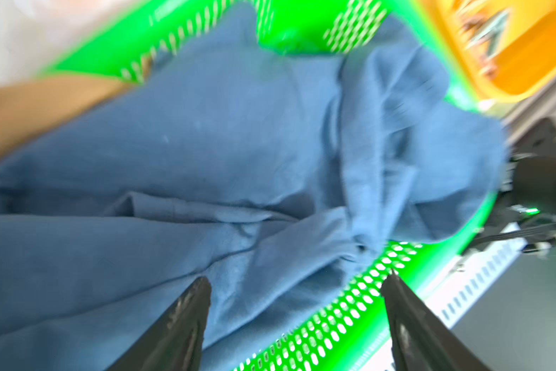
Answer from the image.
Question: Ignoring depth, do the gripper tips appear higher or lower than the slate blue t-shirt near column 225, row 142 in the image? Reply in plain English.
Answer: In the image, the gripper tips appear lower than the slate blue t-shirt near column 225, row 142.

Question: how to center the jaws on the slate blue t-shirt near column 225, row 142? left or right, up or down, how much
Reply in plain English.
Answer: Needs 44 mm to the left and 32 mm up to point at the slate blue t-shirt near column 225, row 142.

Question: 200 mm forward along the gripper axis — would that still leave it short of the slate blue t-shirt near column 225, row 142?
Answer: no

